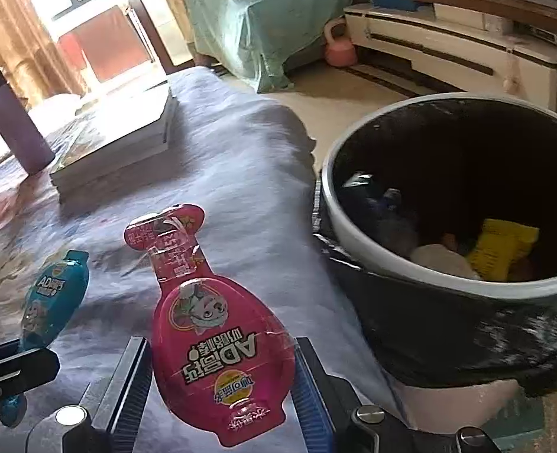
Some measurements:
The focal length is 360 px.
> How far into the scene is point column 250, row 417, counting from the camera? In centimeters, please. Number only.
9.0
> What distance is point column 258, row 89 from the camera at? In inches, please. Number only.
68.9
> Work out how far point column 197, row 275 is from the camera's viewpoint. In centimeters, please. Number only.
12.2
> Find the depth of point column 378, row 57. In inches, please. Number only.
61.5
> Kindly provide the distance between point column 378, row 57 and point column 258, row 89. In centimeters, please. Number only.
61.9
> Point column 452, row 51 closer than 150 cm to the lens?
Yes
